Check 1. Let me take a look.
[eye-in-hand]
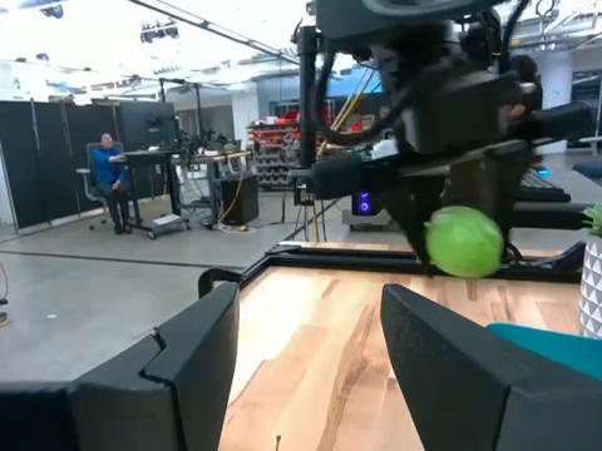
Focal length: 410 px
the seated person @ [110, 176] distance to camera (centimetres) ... 415
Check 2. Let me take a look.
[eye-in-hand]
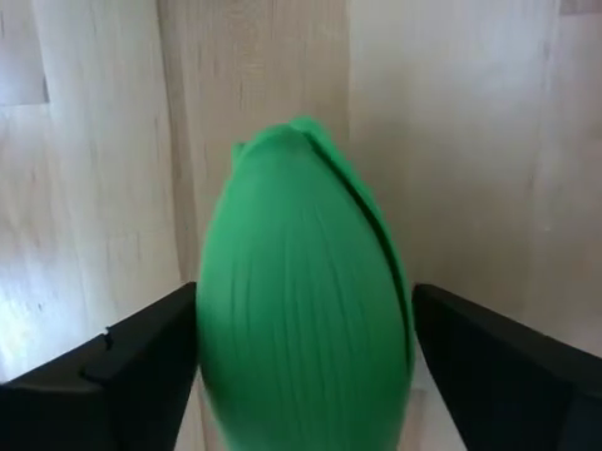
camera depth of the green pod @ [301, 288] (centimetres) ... 8
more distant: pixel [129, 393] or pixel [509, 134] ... pixel [509, 134]
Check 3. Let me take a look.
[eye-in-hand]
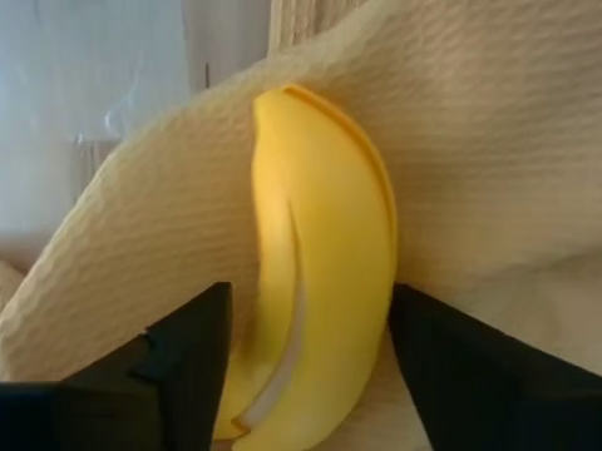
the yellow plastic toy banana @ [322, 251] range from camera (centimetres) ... 9
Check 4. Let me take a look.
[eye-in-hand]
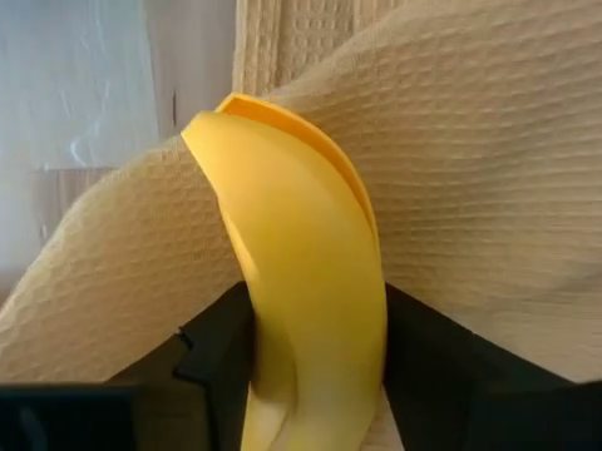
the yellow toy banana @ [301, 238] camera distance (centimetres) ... 8
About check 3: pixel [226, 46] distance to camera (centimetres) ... 11
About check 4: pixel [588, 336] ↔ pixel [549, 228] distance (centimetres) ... 3
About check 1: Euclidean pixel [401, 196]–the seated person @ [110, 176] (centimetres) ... 442
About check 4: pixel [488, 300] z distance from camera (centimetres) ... 10
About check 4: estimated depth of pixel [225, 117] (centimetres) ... 9
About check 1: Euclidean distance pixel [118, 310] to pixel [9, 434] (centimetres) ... 267
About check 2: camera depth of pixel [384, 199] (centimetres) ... 11
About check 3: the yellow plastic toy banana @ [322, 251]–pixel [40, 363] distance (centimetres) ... 7
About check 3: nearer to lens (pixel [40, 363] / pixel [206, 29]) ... pixel [40, 363]
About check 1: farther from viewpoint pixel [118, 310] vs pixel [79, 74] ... pixel [79, 74]
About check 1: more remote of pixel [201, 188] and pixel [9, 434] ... pixel [201, 188]
